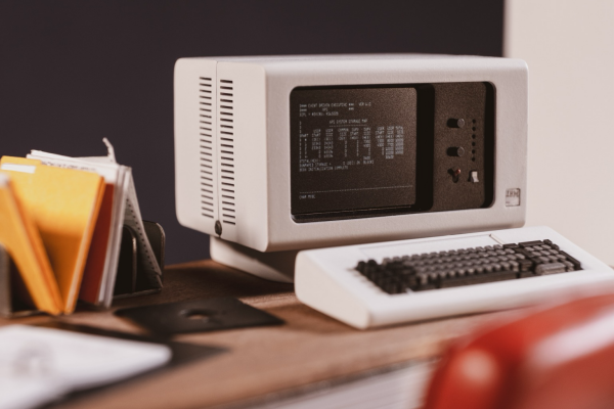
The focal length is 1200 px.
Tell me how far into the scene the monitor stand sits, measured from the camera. 32.4 centimetres
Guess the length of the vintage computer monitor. 9.3 centimetres
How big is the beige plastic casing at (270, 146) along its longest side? 9.2 centimetres
